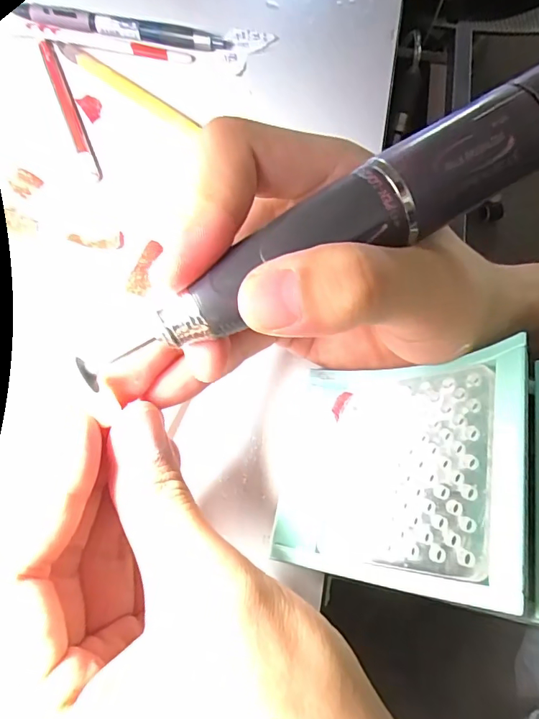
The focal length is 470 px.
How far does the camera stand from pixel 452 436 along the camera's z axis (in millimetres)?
148

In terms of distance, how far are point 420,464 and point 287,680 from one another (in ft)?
0.248

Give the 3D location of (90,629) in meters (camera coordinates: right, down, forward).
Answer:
(-0.051, 0.077, 0.135)

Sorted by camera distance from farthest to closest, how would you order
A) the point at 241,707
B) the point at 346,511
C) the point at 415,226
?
1. the point at 346,511
2. the point at 415,226
3. the point at 241,707

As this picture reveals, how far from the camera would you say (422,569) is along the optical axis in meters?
0.138

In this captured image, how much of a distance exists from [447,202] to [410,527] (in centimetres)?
9.7

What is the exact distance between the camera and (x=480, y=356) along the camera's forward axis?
0.495ft

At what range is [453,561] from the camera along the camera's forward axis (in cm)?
13.2

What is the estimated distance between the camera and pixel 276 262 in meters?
0.120

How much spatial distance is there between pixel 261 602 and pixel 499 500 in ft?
0.222

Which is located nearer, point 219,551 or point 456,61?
point 219,551

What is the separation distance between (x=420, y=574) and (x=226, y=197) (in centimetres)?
12.0

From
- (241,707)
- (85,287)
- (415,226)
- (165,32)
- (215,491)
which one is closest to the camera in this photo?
(241,707)

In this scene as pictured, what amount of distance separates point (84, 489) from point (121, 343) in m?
0.110

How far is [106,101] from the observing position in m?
0.283

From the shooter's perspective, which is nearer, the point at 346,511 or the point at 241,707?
the point at 241,707

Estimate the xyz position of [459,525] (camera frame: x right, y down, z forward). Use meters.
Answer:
(0.054, 0.047, 0.135)

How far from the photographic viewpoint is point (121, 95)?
0.282 m

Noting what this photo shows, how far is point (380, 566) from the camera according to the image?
0.149 metres

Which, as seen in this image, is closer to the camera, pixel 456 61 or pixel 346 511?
pixel 346 511

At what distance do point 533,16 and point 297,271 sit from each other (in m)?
1.315

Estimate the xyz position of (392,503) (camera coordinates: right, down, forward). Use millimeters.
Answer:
(41, 48, 157)

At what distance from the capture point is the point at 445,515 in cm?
14.0
